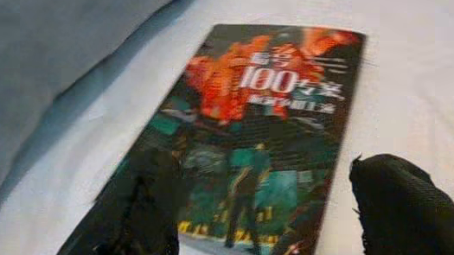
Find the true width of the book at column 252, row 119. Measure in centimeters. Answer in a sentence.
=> The book at column 252, row 119 is approximately 14.7 cm in width.
